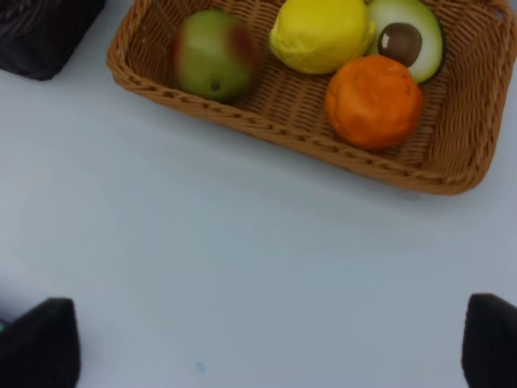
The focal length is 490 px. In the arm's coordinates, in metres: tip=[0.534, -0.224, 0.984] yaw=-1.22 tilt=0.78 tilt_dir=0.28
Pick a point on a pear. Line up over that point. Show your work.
Pear: pixel (214, 50)
Spot straight below the gripper: (239, 370)
Gap right in the image ≈ -0.022 m
Gap up in the image ≈ 0.219 m
Image right, in the arm's axes = (cos(yaw), sin(yaw)) = (cos(-1.22), sin(-1.22)) = (0.344, -0.939)
Image up, in the arm's axes = (-sin(yaw), cos(yaw)) = (0.939, 0.344)
Move = gap right × image right + gap up × image up = -0.022 × (0.344, -0.939) + 0.219 × (0.939, 0.344) = (0.198, 0.096) m
Target = tip + move = (0.534, -0.224) + (0.198, 0.096) = (0.732, -0.128) m
Distance to move = √(0.198² + 0.096²) = 0.220 m
Lined up already (within 0.02 m)? 0.220 ≥ 0.02, so no
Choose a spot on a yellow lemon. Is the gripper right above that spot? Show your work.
Yellow lemon: pixel (317, 35)
Spot straight below the gripper: (239, 370)
Gap right in the image ≈ 0.057 m
Gap up in the image ≈ 0.243 m
Image right, in the arm's axes = (cos(yaw), sin(yaw)) = (cos(-1.22), sin(-1.22)) = (0.344, -0.939)
Image up, in the arm's axes = (-sin(yaw), cos(yaw)) = (0.939, 0.344)
Move = gap right × image right + gap up × image up = 0.057 × (0.344, -0.939) + 0.243 × (0.939, 0.344) = (0.248, 0.030) m
Target = tip + move = (0.534, -0.224) + (0.248, 0.030) = (0.782, -0.194) m
Distance to move = √(0.248² + 0.030²) = 0.250 m
Lined up (within 0.02 m)? 0.250 ≥ 0.02, so no
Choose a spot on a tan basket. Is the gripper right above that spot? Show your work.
Tan basket: pixel (446, 158)
Spot straight below the gripper: (239, 370)
Gap right in the image ≈ 0.157 m
Gap up in the image ≈ 0.152 m
Image right, in the arm's axes = (cos(yaw), sin(yaw)) = (cos(-1.22), sin(-1.22)) = (0.344, -0.939)
Image up, in the arm's axes = (-sin(yaw), cos(yaw)) = (0.939, 0.344)
Move = gap right × image right + gap up × image up = 0.157 × (0.344, -0.939) + 0.152 × (0.939, 0.344) = (0.197, -0.095) m
Target = tip + move = (0.534, -0.224) + (0.197, -0.095) = (0.731, -0.319) m
Distance to move = √(0.197² + (-0.095)²) = 0.219 m
Lined up (within 0.02 m)? 0.219 ≥ 0.02, so no
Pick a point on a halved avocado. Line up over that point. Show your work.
Halved avocado: pixel (408, 35)
Spot straight below the gripper: (239, 370)
Gap right in the image ≈ 0.130 m
Gap up in the image ≈ 0.248 m
Image right, in the arm's axes = (cos(yaw), sin(yaw)) = (cos(-1.22), sin(-1.22)) = (0.344, -0.939)
Image up, in the arm's axes = (-sin(yaw), cos(yaw)) = (0.939, 0.344)
Move = gap right × image right + gap up × image up = 0.130 × (0.344, -0.939) + 0.248 × (0.939, 0.344) = (0.278, -0.037) m
Target = tip + move = (0.534, -0.224) + (0.278, -0.037) = (0.812, -0.261) m
Distance to move = √(0.278² + (-0.037)²) = 0.280 m
Lined up already (within 0.02 m)? 0.280 ≥ 0.02, so no
